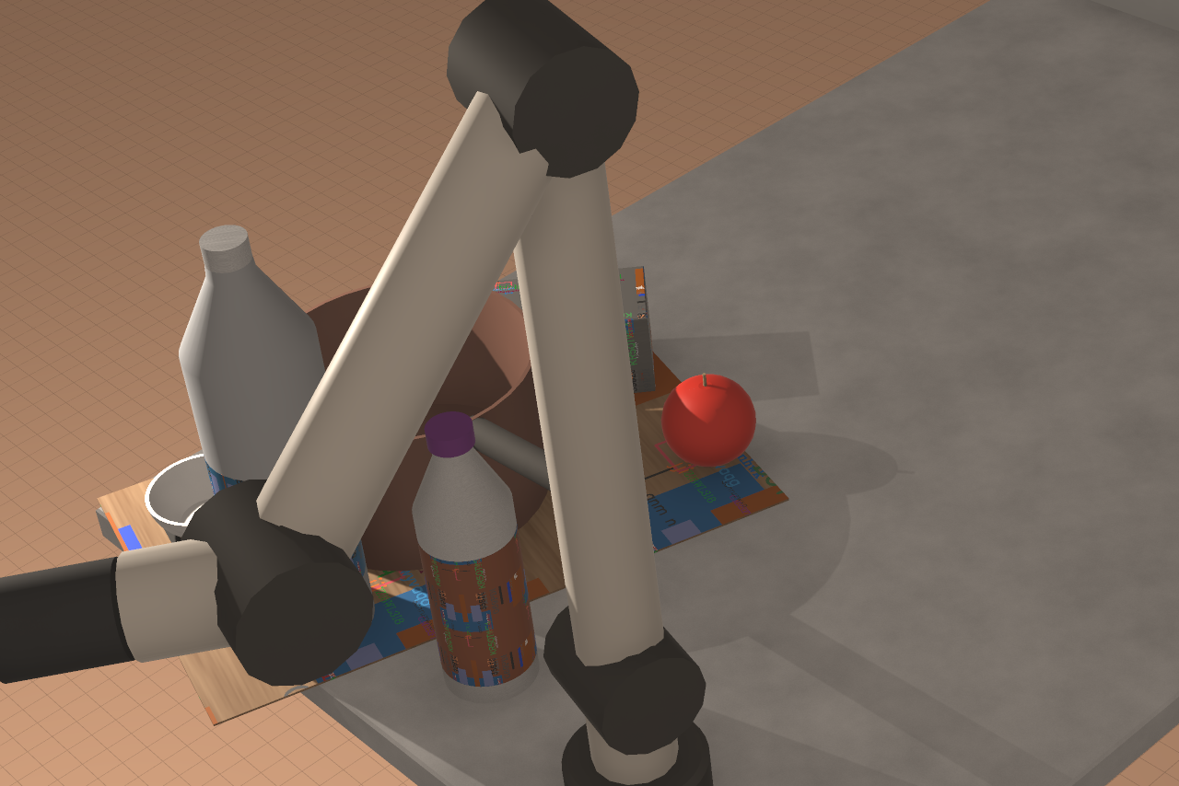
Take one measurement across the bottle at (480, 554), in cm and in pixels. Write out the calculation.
Real size ≈ 6.3 cm
Edge pixels: (422, 565), (521, 548)
Size in pixels = √((521 - 422)² + (565 - 548)²) = 100 px
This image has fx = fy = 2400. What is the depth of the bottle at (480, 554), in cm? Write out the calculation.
Distance = focal length × real size / size in pixels = 2400 × 6.3 / 100 = 151.2 cm
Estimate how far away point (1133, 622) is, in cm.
156.4
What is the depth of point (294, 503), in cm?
112.3
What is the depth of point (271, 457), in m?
1.517
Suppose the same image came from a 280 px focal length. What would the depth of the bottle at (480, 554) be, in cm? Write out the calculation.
Distance = focal length × real size / size in pixels = 280 × 6.3 / 100 = 17.6 cm
